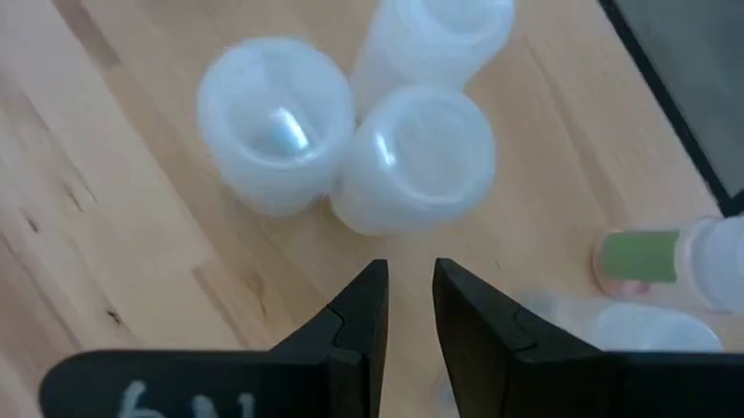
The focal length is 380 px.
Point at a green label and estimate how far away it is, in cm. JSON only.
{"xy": [636, 254], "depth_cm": 14.4}
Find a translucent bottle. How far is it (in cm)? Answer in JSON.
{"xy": [291, 91], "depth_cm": 7.7}
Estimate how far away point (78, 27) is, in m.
0.26
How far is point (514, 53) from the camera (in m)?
0.17
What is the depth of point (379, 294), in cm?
8.2
